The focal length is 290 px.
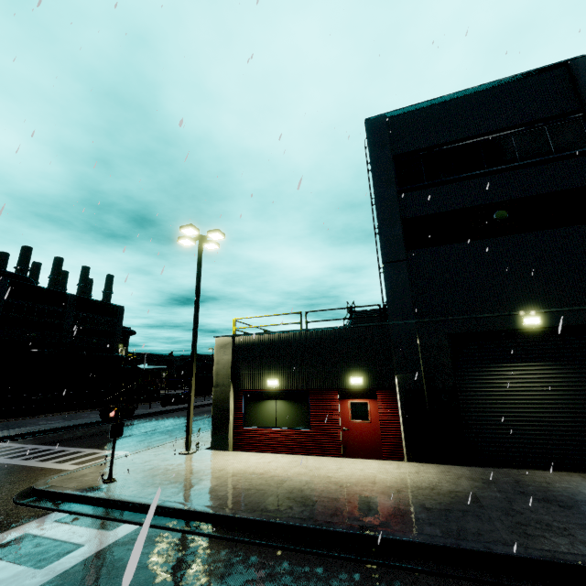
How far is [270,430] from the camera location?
1227 centimetres

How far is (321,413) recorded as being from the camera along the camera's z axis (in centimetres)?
1177

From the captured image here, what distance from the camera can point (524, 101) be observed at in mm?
12180

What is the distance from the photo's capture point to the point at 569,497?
7066 millimetres

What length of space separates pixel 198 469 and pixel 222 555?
498 cm

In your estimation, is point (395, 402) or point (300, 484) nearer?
point (300, 484)

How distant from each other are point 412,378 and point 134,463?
10.9 m

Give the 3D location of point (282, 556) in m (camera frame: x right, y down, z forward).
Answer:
(-0.20, 4.98, 5.54)

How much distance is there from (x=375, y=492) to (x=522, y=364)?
6.95 m

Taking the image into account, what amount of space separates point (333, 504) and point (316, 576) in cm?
223

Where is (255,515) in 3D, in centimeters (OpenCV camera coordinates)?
(-85, 498, 654)

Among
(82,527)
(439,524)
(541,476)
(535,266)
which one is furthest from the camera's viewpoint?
(535,266)

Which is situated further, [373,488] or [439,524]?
[373,488]

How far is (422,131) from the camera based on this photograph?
13.4 meters

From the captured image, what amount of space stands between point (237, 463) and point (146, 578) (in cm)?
575

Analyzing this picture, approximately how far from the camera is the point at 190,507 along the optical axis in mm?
7047

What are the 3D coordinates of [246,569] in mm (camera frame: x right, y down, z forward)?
(-820, 4895, 5195)

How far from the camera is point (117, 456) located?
12031 millimetres

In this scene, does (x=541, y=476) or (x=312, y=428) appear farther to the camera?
(x=312, y=428)

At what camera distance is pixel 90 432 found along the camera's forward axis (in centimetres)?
1958

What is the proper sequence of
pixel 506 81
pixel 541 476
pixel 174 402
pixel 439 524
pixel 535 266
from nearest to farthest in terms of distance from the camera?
pixel 439 524 < pixel 541 476 < pixel 535 266 < pixel 506 81 < pixel 174 402

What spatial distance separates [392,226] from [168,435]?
56.9 feet

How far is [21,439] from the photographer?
17953mm
